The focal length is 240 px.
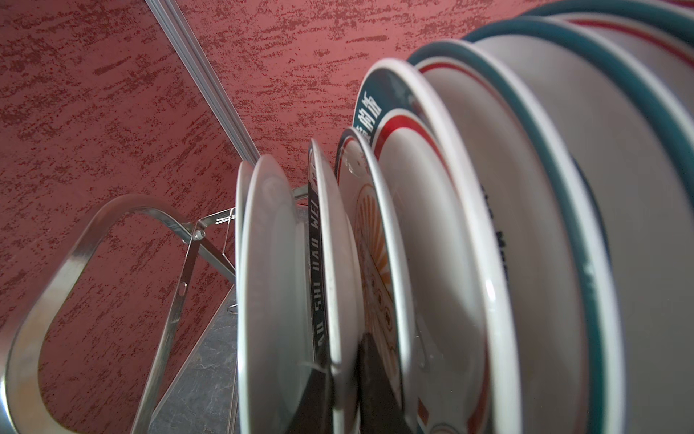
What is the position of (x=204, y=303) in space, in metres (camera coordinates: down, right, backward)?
(0.194, -0.345, -0.591)

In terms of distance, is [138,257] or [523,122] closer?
[523,122]

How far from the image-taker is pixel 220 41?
451 millimetres

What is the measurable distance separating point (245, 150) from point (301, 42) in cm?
30.8

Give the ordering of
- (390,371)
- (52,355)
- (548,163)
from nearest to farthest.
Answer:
(548,163), (390,371), (52,355)

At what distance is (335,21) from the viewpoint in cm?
35.6

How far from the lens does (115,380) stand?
444 mm

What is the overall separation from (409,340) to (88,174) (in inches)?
20.62

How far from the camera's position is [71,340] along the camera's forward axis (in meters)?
0.382

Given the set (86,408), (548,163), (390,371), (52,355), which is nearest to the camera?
(548,163)

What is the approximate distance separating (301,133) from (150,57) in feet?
0.954

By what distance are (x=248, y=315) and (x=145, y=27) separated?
22.34 inches

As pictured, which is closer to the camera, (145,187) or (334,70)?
(334,70)

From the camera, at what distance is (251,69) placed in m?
0.469

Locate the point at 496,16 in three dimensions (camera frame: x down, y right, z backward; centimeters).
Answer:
(-22.4, 17.8, -29.0)

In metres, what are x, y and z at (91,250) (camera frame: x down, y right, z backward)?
(0.019, -0.161, -0.152)

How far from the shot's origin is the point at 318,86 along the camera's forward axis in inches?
17.49

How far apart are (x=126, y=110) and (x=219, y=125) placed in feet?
0.594

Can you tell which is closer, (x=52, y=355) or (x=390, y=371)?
(x=390, y=371)

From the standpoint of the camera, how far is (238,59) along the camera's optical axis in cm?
46.4

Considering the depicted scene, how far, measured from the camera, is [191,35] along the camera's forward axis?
45.6 centimetres

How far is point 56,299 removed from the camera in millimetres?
134

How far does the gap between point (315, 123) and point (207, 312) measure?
49.6 centimetres
